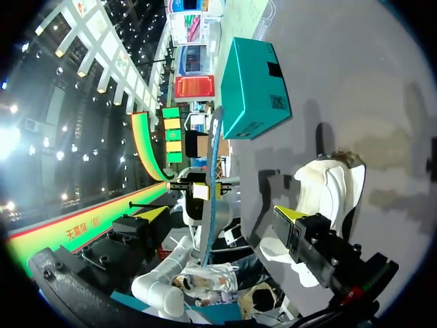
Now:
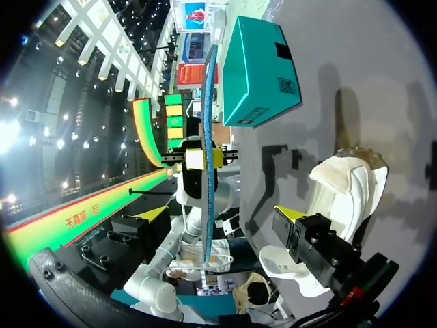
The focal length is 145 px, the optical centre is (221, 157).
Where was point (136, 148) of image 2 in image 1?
[135, 162]
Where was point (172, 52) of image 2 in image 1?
[169, 65]
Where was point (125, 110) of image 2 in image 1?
[124, 123]
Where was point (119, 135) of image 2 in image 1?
[118, 148]
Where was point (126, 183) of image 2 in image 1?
[126, 196]
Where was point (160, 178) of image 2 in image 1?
[160, 192]
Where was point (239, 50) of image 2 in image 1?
[235, 70]
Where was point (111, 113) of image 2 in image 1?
[110, 126]
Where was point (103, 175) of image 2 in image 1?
[102, 189]
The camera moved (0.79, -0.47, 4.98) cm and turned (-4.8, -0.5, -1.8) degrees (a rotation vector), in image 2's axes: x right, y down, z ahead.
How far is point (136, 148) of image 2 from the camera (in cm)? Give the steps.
Match in image 1: (135, 162)
Lens distortion: too large to triangulate
Depth by eye ≈ 695.6 cm
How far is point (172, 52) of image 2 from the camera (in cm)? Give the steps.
Match in image 1: (169, 65)
Lens distortion: too large to triangulate
Depth by eye ≈ 675.1 cm
